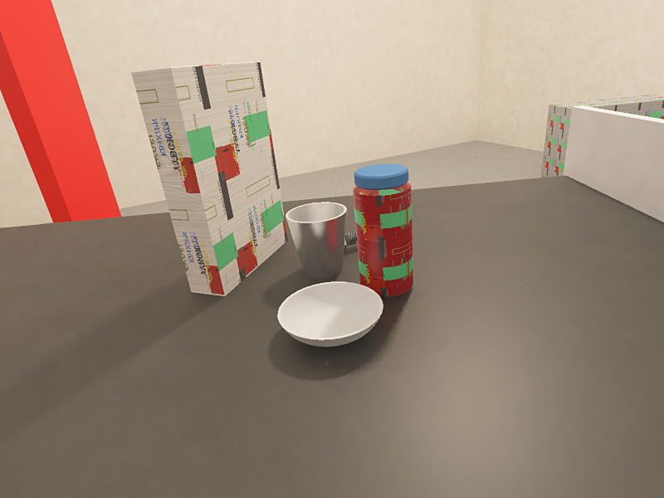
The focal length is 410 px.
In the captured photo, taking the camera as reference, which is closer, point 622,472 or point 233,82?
point 622,472

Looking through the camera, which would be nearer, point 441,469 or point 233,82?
point 441,469

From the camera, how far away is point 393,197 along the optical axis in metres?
0.45

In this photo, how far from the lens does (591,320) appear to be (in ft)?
1.40

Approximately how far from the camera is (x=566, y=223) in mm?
656

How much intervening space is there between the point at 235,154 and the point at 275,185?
114 mm

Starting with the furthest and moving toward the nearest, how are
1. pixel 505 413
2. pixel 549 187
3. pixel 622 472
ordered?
pixel 549 187, pixel 505 413, pixel 622 472

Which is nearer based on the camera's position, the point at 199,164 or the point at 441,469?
the point at 441,469

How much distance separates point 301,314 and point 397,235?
14.2 centimetres

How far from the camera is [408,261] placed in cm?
49.1

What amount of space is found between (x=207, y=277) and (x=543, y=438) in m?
0.41

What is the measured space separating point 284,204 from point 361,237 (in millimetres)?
445

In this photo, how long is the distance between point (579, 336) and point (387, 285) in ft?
0.66

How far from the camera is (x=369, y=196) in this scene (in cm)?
45.0

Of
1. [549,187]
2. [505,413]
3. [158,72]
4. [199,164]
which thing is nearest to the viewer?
[505,413]

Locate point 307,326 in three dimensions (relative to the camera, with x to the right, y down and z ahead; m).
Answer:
(-0.027, 0.087, 0.459)

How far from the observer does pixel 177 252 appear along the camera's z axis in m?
0.71

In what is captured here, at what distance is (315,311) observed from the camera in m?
0.48

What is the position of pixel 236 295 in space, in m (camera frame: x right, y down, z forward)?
(-0.126, 0.062, 0.547)

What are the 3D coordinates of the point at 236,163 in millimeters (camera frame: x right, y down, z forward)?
(-128, -116, 554)

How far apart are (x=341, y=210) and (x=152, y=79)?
0.28 m

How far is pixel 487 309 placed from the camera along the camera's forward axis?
46.3 centimetres

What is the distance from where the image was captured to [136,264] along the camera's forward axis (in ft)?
2.22
